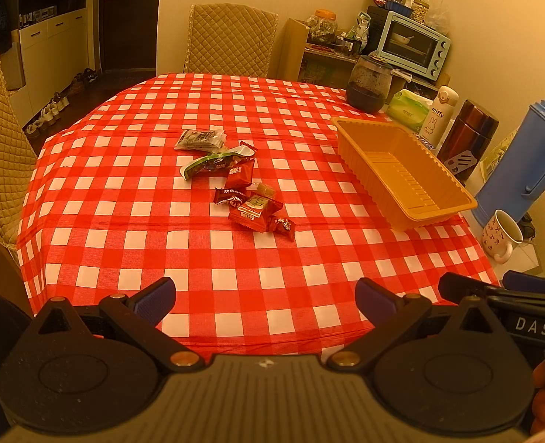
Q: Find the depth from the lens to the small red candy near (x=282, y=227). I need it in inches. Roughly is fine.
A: It's 14 in away.
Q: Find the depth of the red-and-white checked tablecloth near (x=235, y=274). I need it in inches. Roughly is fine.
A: It's 12 in away.
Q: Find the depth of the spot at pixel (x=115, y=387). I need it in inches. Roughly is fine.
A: It's 2 in away.
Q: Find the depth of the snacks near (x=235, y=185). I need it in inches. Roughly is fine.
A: It's 15 in away.
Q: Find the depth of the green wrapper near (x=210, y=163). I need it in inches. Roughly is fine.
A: It's 16 in away.
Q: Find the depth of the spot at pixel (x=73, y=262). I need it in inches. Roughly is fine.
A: It's 11 in away.
